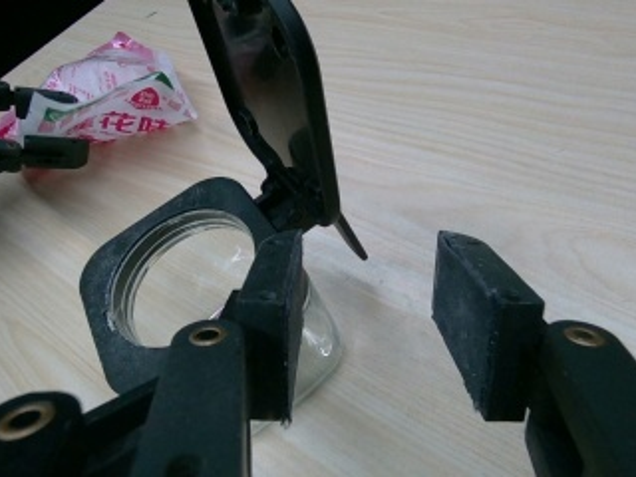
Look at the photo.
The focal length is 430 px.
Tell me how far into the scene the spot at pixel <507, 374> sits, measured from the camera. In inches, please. 2.9in
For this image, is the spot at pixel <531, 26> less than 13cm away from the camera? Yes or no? no
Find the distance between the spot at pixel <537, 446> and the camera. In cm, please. 6.7cm
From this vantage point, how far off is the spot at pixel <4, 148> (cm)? 28.2cm
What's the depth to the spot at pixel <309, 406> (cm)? 20.0cm
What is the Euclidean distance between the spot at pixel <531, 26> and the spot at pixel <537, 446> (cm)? 33.2cm
